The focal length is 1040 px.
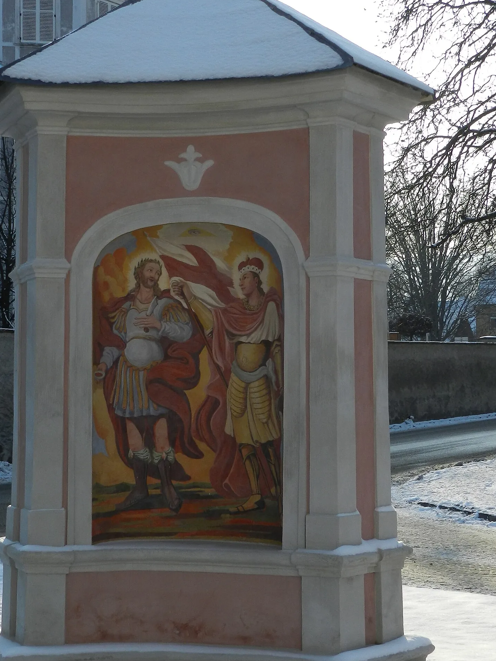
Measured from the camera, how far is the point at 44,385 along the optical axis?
6.72m

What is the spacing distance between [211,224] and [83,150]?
974 mm

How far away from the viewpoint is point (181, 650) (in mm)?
6578

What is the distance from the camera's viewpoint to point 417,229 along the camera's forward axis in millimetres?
17043

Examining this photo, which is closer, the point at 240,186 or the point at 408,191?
the point at 240,186

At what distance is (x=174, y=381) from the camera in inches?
276

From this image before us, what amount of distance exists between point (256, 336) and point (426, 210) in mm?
10593

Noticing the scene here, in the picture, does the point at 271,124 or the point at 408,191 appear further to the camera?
the point at 408,191

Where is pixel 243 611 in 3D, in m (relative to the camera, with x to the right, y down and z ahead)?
(-0.03, 1.78, 6.67)

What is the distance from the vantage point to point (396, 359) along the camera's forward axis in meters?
30.7

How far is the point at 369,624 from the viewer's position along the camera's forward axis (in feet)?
22.2

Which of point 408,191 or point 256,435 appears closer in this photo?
point 256,435

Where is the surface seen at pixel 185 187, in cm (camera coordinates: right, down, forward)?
(-41, -93, 678)

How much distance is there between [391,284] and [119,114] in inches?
1607

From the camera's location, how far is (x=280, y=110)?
6600mm

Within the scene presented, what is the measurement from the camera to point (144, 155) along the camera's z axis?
6813 millimetres

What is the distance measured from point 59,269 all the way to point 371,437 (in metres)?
2.31

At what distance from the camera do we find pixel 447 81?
16861mm

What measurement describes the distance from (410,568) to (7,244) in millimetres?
13994

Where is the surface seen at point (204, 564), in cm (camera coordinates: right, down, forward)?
(-28, 149, 670)

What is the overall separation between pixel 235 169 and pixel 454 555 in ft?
22.6
